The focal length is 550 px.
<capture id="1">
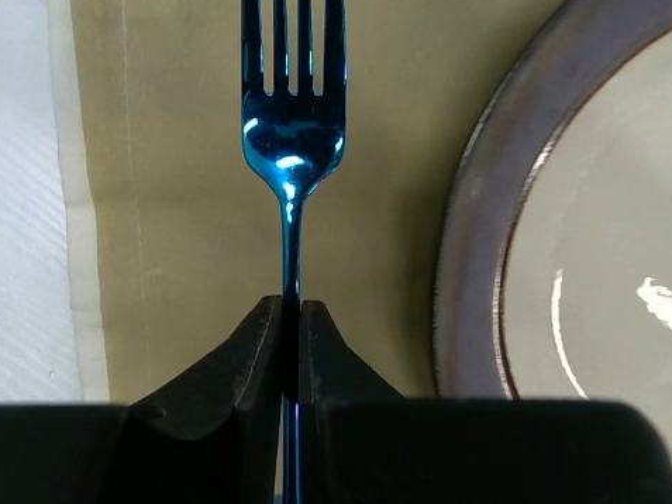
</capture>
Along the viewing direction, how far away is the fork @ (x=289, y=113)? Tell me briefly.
It's roughly 0.127 m from the lens.
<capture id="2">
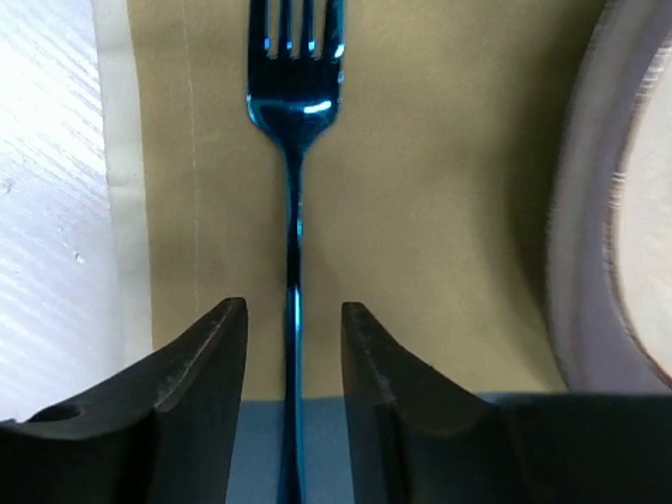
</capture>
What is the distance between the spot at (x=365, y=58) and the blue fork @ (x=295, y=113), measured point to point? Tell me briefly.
roughly 0.022 m
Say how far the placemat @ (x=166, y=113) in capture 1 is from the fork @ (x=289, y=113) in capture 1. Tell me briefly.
Around 0.052 m, point to point.
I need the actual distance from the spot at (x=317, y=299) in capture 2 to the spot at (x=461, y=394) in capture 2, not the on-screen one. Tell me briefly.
0.082 m
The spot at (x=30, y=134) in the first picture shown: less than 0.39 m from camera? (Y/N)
Y
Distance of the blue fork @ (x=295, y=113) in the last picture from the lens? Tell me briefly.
Around 0.140 m.
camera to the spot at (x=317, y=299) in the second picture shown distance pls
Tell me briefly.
The depth is 0.162 m.
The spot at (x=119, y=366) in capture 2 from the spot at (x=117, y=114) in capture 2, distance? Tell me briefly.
Estimated: 0.075 m.
